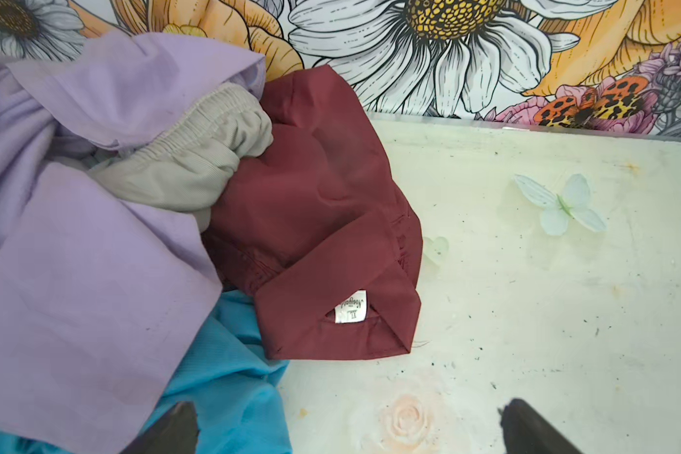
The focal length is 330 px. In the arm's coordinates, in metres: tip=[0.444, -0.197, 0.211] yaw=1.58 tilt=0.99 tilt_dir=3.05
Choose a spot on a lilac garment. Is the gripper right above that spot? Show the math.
Lilac garment: pixel (57, 286)
Spot straight below the gripper: (311, 431)
Offset right in the image ≈ -0.134 m
Offset up in the image ≈ 0.058 m
Image right, in the arm's axes = (cos(yaw), sin(yaw)) = (cos(1.58), sin(1.58)) = (-0.009, 1.000)
Image up, in the arm's axes = (-sin(yaw), cos(yaw)) = (-1.000, -0.009)
Move = offset right × image right + offset up × image up = -0.134 × (-0.009, 1.000) + 0.058 × (-1.000, -0.009) = (-0.057, -0.135) m
Goal = tip + move = (0.444, -0.197) + (-0.057, -0.135) = (0.387, -0.332) m
Length of the move = √((-0.057)² + (-0.135)²) = 0.147 m
Lined up (within 0.02 m)? 0.147 ≥ 0.02, so no
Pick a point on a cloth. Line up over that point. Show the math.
Cloth: pixel (312, 235)
Spot straight below the gripper: (311, 431)
Offset right in the image ≈ -0.010 m
Offset up in the image ≈ 0.117 m
Image right, in the arm's axes = (cos(yaw), sin(yaw)) = (cos(1.58), sin(1.58)) = (-0.009, 1.000)
Image up, in the arm's axes = (-sin(yaw), cos(yaw)) = (-1.000, -0.009)
Move = offset right × image right + offset up × image up = -0.010 × (-0.009, 1.000) + 0.117 × (-1.000, -0.009) = (-0.117, -0.011) m
Goal = tip + move = (0.444, -0.197) + (-0.117, -0.011) = (0.327, -0.208) m
Length of the move = √((-0.117)² + (-0.011)²) = 0.118 m
Lined up to begin with (within 0.02 m)? 0.118 ≥ 0.02, so no
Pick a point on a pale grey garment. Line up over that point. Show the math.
Pale grey garment: pixel (175, 176)
Spot straight below the gripper: (311, 431)
Offset right in the image ≈ -0.100 m
Offset up in the image ≈ 0.134 m
Image right, in the arm's axes = (cos(yaw), sin(yaw)) = (cos(1.58), sin(1.58)) = (-0.009, 1.000)
Image up, in the arm's axes = (-sin(yaw), cos(yaw)) = (-1.000, -0.009)
Move = offset right × image right + offset up × image up = -0.100 × (-0.009, 1.000) + 0.134 × (-1.000, -0.009) = (-0.133, -0.101) m
Goal = tip + move = (0.444, -0.197) + (-0.133, -0.101) = (0.311, -0.298) m
Length of the move = √((-0.133)² + (-0.101)²) = 0.167 m
Lined up to begin with (within 0.02 m)? 0.167 ≥ 0.02, so no
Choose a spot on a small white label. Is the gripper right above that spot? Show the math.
Small white label: pixel (351, 310)
Spot straight below the gripper: (311, 431)
Offset right in the image ≈ 0.027 m
Offset up in the image ≈ 0.081 m
Image right, in the arm's axes = (cos(yaw), sin(yaw)) = (cos(1.58), sin(1.58)) = (-0.009, 1.000)
Image up, in the arm's axes = (-sin(yaw), cos(yaw)) = (-1.000, -0.009)
Move = offset right × image right + offset up × image up = 0.027 × (-0.009, 1.000) + 0.081 × (-1.000, -0.009) = (-0.081, 0.026) m
Goal = tip + move = (0.444, -0.197) + (-0.081, 0.026) = (0.363, -0.171) m
Length of the move = √((-0.081)² + 0.026²) = 0.085 m
Lined up (within 0.02 m)? 0.085 ≥ 0.02, so no
